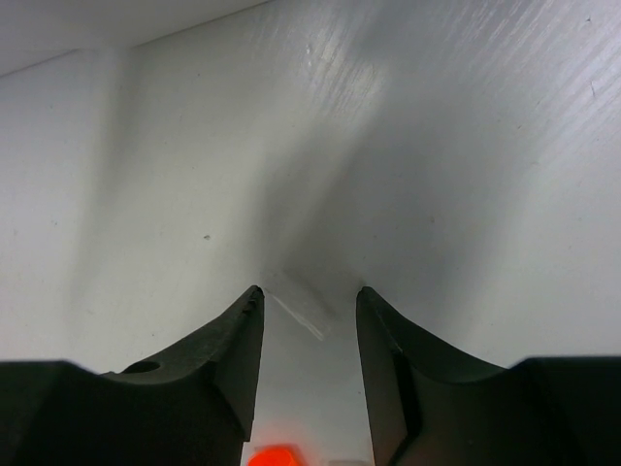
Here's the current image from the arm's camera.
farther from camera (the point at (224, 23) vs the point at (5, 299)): the point at (5, 299)
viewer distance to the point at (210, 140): 13.2 centimetres
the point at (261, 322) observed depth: 13.4 centimetres
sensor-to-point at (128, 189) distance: 14.7 centimetres
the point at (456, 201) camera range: 12.6 centimetres
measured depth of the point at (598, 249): 12.4 centimetres
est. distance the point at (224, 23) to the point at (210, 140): 3.7 centimetres
